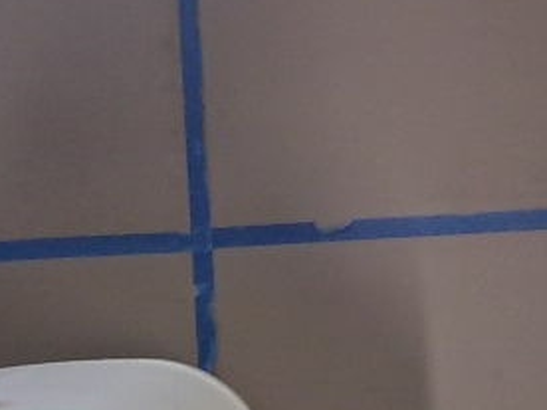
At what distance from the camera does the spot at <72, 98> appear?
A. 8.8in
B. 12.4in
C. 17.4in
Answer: C.
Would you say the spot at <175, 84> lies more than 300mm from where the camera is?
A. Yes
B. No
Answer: A.
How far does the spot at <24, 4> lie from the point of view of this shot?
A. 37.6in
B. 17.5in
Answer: B.
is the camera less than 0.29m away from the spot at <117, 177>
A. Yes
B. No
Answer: B.
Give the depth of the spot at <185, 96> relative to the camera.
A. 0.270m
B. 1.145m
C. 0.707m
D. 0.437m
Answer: D.
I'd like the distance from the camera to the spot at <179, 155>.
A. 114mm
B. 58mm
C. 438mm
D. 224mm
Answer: C.
